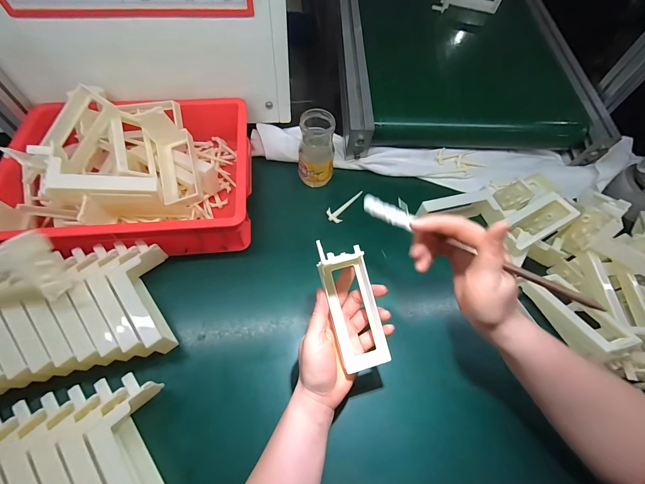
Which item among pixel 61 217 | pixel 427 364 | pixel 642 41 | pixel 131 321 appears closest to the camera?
pixel 131 321

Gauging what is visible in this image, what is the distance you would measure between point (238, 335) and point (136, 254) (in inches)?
6.91

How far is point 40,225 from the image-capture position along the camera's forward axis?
0.456 meters

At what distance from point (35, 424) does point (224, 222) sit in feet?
0.917

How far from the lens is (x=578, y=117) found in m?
0.555

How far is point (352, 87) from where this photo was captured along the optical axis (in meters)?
0.529

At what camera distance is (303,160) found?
19.50 inches

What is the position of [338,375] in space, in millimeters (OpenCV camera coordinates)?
(17, 147, 325)

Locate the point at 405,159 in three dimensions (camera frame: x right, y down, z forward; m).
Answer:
(0.153, -0.152, 0.548)

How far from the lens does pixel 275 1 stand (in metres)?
0.413

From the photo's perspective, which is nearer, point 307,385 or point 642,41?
point 307,385

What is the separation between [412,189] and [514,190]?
16.0 centimetres

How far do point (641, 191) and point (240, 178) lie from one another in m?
0.662

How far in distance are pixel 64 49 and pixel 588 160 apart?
2.922 feet

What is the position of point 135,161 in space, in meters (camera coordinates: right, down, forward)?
(-0.306, -0.132, 0.484)

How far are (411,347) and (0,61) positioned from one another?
71.7 centimetres

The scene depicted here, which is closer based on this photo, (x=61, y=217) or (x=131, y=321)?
(x=131, y=321)

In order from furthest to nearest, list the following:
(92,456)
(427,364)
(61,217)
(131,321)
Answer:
(61,217), (427,364), (131,321), (92,456)

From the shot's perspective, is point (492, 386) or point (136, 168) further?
point (136, 168)

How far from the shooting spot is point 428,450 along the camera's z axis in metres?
0.344

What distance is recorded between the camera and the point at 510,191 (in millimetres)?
488

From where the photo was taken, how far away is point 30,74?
0.454 meters

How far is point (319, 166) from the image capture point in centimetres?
49.5
